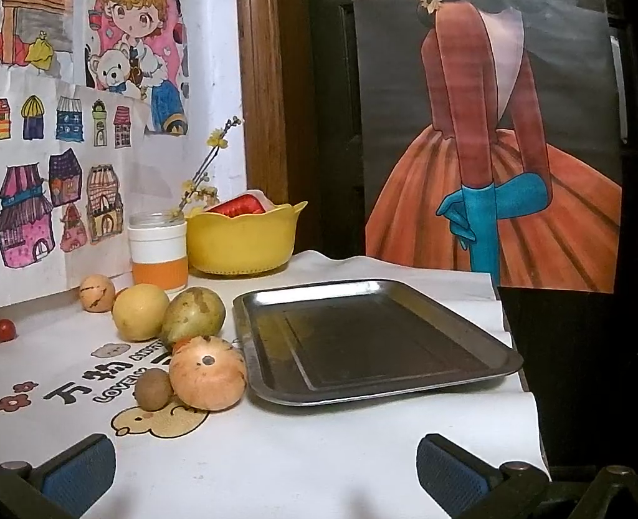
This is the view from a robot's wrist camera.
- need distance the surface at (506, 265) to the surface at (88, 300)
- ~85.1 centimetres
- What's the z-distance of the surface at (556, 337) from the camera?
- Depth: 99.3 centimetres.
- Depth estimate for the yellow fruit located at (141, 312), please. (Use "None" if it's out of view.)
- Maybe 41.5 centimetres.
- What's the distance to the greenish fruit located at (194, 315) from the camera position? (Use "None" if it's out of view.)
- It's about 39.0 centimetres away.
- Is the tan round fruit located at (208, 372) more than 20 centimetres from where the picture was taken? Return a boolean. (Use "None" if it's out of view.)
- true
